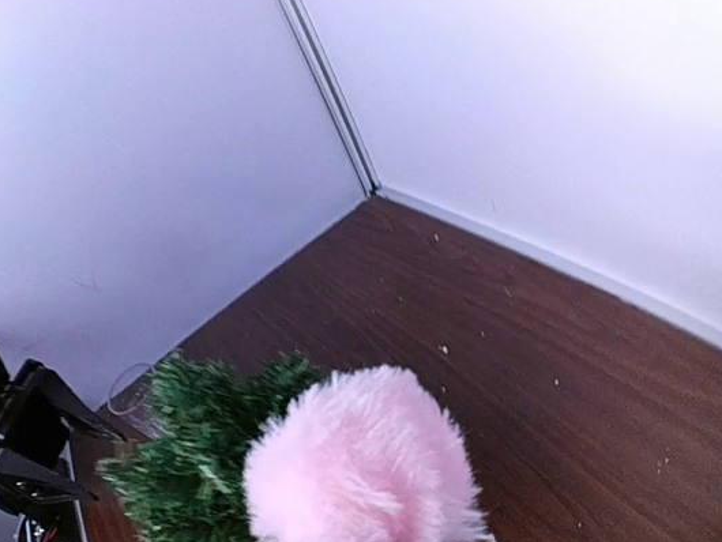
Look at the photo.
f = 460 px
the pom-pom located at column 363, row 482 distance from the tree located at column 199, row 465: 5.8 in
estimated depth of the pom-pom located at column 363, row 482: 2.9 in
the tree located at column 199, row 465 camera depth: 7.5 in
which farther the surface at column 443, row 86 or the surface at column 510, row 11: The surface at column 443, row 86
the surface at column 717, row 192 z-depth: 13.1 in
